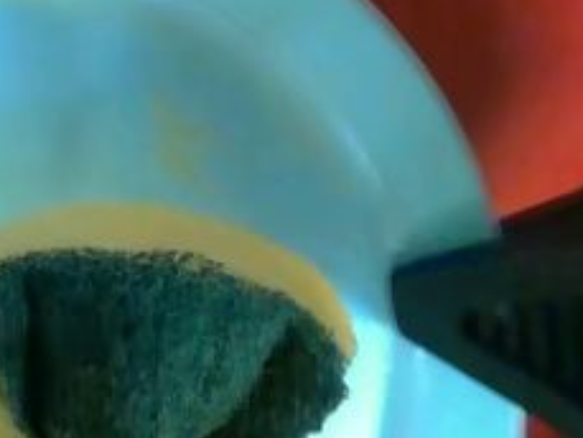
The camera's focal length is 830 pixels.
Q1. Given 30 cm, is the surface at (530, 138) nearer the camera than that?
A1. yes

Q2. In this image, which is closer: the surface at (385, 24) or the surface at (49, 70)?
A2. surface at (49, 70)

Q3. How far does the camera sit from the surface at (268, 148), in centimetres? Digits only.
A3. 16.3

